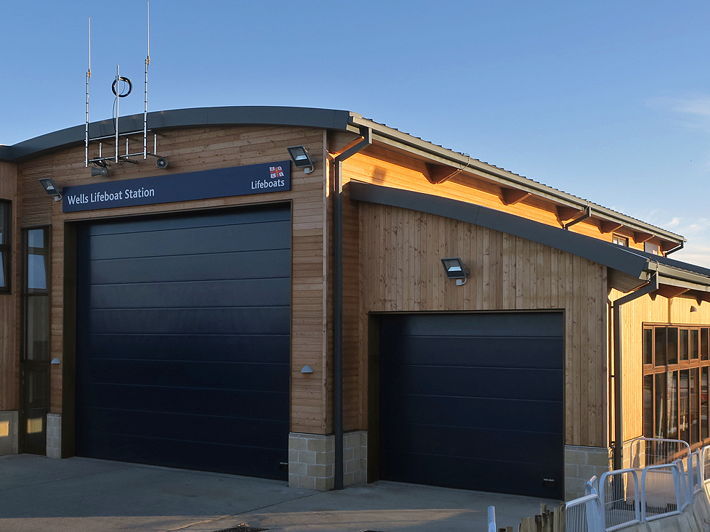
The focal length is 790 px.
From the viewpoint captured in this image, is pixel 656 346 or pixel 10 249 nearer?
pixel 656 346

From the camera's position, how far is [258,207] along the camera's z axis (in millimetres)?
14007

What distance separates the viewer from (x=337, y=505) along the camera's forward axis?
1144 centimetres

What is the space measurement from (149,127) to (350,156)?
4172mm

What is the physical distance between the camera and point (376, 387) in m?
13.6

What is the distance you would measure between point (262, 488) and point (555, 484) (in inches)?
184

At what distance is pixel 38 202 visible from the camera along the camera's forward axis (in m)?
16.6

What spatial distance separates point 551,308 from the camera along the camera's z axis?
11851 millimetres

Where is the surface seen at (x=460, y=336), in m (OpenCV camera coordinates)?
(1.72, 1.16, 12.94)

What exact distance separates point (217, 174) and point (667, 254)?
22.1m

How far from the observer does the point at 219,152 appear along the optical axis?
1424cm

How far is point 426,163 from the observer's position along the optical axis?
15.3 meters

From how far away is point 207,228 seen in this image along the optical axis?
582 inches

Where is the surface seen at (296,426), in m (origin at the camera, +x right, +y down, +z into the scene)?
(-0.96, 2.65, 12.93)

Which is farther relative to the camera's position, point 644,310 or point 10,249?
point 10,249

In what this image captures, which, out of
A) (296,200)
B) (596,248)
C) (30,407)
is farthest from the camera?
(30,407)

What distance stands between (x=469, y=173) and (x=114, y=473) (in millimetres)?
8937

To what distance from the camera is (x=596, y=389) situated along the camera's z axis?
11359 millimetres

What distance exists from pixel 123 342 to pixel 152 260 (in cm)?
180

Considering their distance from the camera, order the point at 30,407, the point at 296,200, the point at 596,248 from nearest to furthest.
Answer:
the point at 596,248, the point at 296,200, the point at 30,407

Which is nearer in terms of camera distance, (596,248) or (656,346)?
(596,248)

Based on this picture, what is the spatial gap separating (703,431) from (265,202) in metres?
10.4

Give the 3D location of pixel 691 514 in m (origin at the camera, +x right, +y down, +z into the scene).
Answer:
(4.16, 3.08, 9.77)
